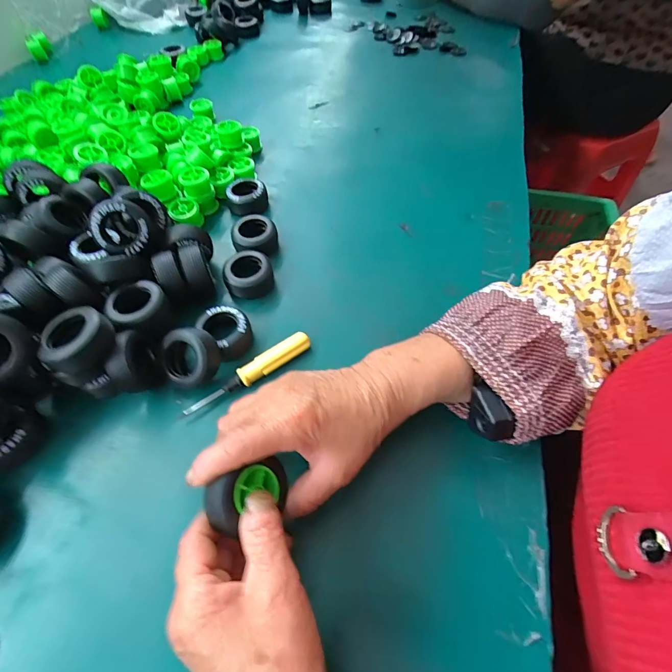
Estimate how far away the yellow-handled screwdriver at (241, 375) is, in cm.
31.4
